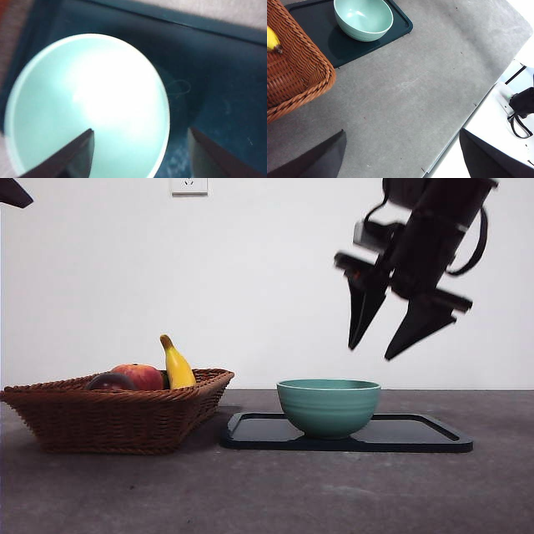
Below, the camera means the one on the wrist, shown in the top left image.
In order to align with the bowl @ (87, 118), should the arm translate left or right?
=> left
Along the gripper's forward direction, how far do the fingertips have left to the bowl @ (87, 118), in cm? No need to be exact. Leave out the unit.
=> 9
